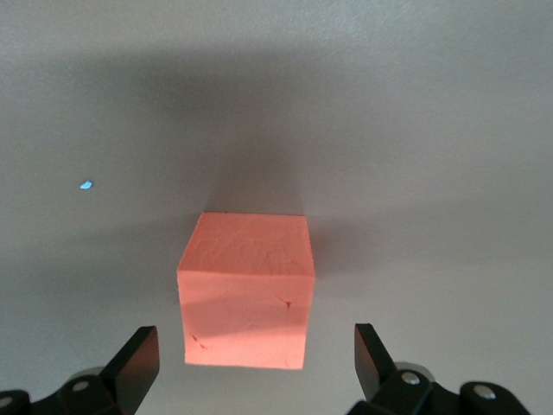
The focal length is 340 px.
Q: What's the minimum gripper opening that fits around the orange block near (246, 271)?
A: 6.1cm
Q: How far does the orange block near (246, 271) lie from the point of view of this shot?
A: 15.3cm
